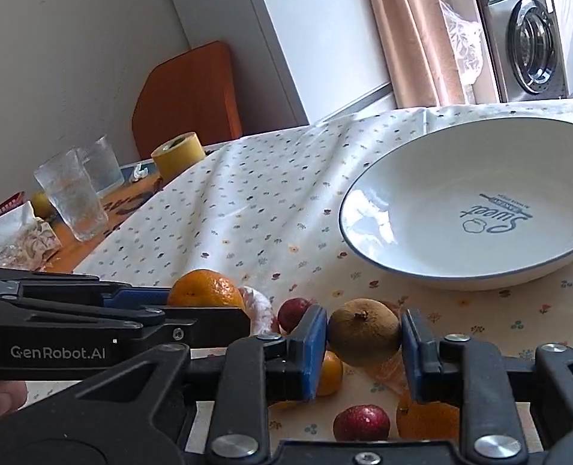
Input: I need to know which is nearer the camera, the point at (243,55) or the point at (531,153).
1. the point at (243,55)
2. the point at (531,153)
Output: 2
Input: Verify: the point at (519,180) has smaller depth from the camera than the point at (210,10).
1. Yes
2. No
Output: 1
Input: Along the viewing direction, how far away is the point at (521,217)? No need to be exact.
Output: 0.3 metres
Input: How much distance separates the camera from the point at (269,111)?
1. 0.6 metres
2. 0.3 metres
3. 1.2 metres
Output: 3
